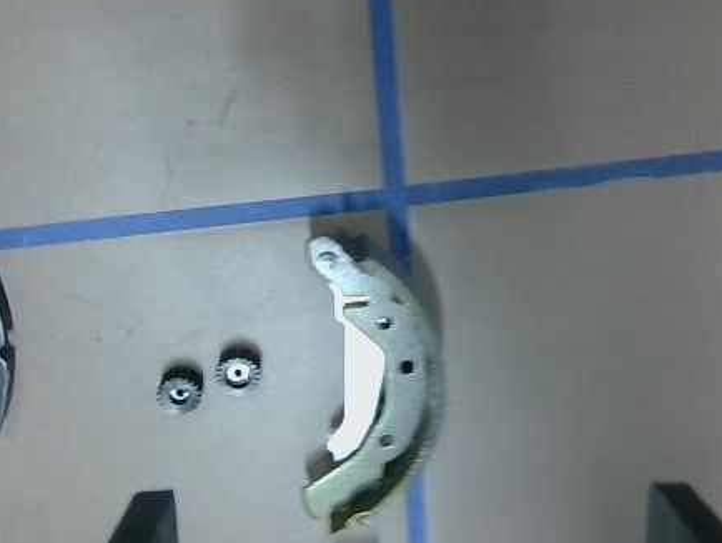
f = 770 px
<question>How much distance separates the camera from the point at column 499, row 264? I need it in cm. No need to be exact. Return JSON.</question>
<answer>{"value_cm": 37}</answer>
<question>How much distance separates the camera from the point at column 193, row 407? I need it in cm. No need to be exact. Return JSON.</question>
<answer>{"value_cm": 38}</answer>
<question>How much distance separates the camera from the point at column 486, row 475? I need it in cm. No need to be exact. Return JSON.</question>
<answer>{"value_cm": 42}</answer>
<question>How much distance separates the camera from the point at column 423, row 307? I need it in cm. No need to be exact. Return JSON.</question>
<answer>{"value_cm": 35}</answer>
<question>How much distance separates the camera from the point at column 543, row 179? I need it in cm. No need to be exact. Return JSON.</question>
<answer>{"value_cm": 35}</answer>
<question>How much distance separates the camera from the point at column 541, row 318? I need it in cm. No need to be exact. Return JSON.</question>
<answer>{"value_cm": 38}</answer>
